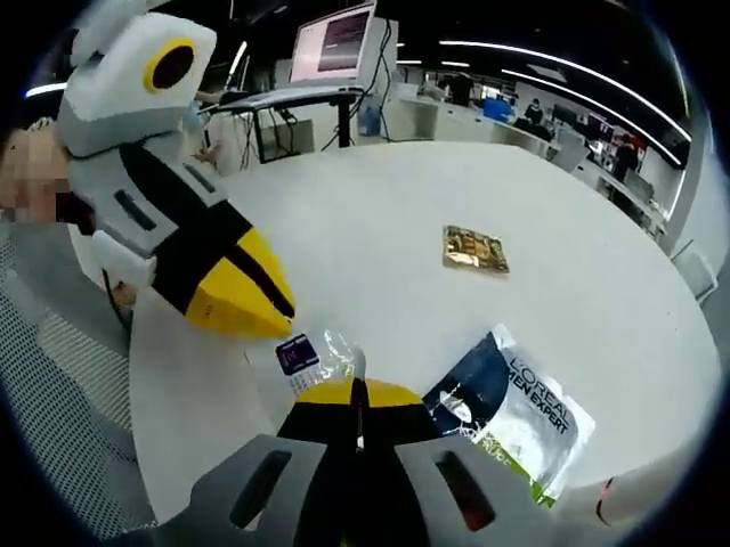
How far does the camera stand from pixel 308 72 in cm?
49.4

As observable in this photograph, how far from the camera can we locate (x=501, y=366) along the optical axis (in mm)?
125

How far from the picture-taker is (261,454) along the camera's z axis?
49mm

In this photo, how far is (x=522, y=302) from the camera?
6.59 inches

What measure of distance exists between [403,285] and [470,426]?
11.2 centimetres

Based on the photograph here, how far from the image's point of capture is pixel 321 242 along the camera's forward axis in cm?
21.8

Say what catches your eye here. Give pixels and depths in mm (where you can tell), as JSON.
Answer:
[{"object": "little clear sachet", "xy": [315, 356]}, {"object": "round white table", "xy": [376, 217], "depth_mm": 252}]

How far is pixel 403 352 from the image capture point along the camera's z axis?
0.140 m

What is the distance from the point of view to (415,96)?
2703mm

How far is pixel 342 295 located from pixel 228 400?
0.347 ft

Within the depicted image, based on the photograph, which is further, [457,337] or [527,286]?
[527,286]

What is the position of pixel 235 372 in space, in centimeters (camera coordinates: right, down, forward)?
(-7.7, 5.9, 12.5)

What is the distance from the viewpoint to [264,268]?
111 mm

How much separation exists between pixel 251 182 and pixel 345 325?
29.8cm

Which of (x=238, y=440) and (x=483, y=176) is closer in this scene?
(x=238, y=440)

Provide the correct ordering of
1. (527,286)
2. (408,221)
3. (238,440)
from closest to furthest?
(238,440)
(527,286)
(408,221)

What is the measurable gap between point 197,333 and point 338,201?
208mm

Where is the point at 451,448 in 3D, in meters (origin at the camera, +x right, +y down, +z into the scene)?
(0.026, 0.050, 0.053)
